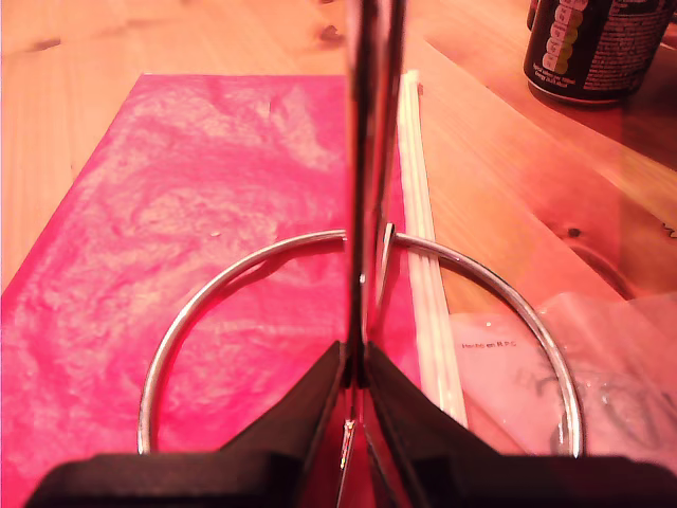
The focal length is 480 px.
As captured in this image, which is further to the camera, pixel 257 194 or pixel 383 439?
pixel 257 194

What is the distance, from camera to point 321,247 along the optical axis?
0.203m

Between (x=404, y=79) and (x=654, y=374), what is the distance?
0.213 m

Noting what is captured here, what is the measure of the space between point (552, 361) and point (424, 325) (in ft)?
0.145

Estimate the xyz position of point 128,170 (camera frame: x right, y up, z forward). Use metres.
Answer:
(-0.110, 0.043, 0.243)

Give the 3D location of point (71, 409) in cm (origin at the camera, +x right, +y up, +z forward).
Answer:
(-8.9, -5.0, 15.7)

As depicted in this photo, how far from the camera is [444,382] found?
0.523 ft

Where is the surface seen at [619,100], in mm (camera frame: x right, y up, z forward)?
(153, 87, 268)

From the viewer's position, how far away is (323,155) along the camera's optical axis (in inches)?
9.77

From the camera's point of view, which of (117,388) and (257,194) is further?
(257,194)

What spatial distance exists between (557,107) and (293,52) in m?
0.176

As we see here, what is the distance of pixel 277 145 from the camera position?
255 millimetres

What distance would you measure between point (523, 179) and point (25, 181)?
0.804ft

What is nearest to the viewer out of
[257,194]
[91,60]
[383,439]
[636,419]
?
[383,439]

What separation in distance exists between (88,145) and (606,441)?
10.69 inches

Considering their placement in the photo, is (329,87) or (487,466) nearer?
(487,466)

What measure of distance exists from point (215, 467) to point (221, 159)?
8.37 inches

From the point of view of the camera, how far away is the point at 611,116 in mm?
268

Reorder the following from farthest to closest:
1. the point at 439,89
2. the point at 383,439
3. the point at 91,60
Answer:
1. the point at 91,60
2. the point at 439,89
3. the point at 383,439

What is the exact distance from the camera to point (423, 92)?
292mm

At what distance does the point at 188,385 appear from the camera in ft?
0.528

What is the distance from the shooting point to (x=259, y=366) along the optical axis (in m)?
0.165

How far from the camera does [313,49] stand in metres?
0.336
